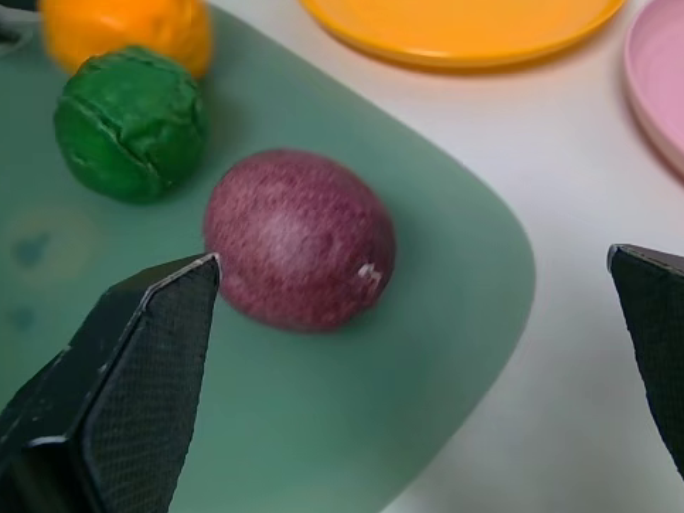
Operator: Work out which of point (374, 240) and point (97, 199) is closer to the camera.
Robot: It looks like point (374, 240) is nearer.
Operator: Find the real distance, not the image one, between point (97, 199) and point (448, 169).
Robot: About 0.153 m, straight-line.
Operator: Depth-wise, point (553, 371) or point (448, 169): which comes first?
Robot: It looks like point (553, 371) is nearer.
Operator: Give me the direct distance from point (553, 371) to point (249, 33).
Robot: Around 0.241 m, point to point.
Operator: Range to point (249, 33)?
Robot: Maybe 0.312 m.
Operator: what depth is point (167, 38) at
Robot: 0.244 m from the camera.
